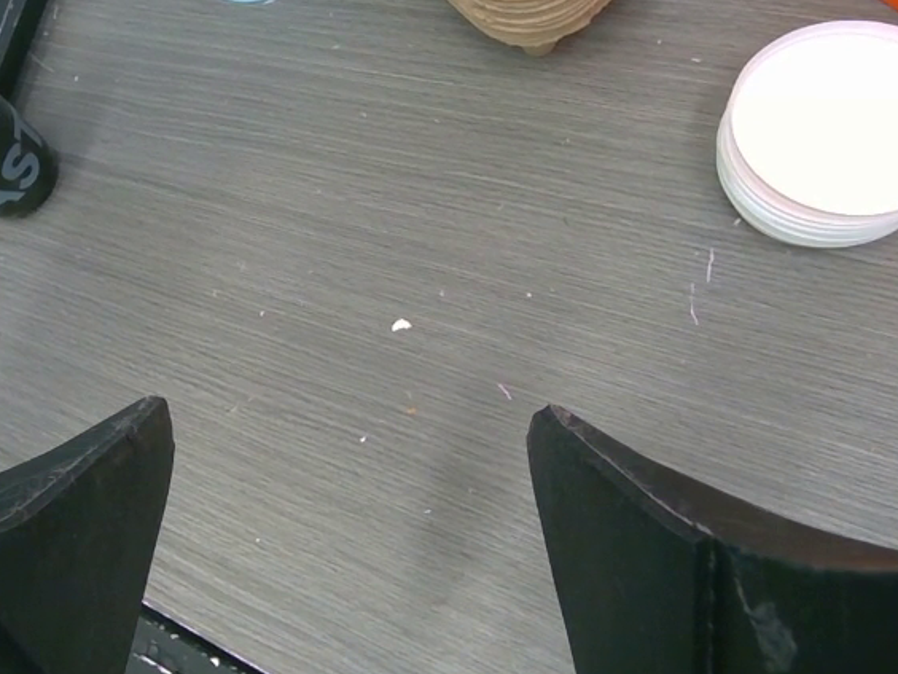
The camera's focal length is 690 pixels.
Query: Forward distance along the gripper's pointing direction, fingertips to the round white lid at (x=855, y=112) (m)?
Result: Roughly 0.169 m.
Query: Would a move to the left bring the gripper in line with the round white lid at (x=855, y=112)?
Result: no
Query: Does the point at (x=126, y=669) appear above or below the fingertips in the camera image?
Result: Below.
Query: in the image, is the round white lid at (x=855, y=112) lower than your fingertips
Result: No.
